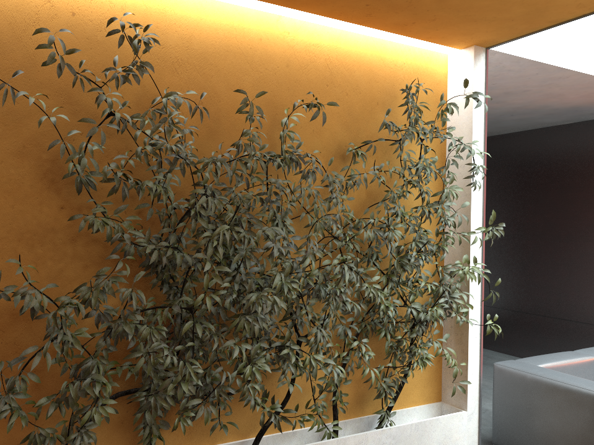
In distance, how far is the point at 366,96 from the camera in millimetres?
3746

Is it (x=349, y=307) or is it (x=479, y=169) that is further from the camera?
(x=479, y=169)

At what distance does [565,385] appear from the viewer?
376cm

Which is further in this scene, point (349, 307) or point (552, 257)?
point (552, 257)

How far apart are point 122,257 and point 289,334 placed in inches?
39.2

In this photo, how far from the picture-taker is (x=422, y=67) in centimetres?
400

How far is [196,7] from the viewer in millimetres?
3136

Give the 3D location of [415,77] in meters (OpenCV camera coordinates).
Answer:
(0.86, -1.05, 3.97)

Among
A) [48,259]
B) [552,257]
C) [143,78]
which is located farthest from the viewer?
[552,257]

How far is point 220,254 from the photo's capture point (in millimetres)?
2822

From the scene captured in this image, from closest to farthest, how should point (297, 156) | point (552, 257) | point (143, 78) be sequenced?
point (143, 78) < point (297, 156) < point (552, 257)

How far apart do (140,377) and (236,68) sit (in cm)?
185

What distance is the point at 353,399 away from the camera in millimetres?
3706

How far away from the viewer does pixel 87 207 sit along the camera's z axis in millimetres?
2846

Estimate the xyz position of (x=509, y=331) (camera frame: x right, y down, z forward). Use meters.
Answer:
(2.86, 1.47, 7.42)

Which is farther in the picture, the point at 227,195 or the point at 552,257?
the point at 552,257

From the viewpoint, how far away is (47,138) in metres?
2.75

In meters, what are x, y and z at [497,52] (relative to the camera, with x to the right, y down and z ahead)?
(1.47, -1.25, 4.06)

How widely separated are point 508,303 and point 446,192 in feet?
14.7

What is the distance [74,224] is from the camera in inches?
111

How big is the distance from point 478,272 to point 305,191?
1319 mm

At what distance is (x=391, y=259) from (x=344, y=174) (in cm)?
64

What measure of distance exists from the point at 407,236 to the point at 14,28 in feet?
8.91
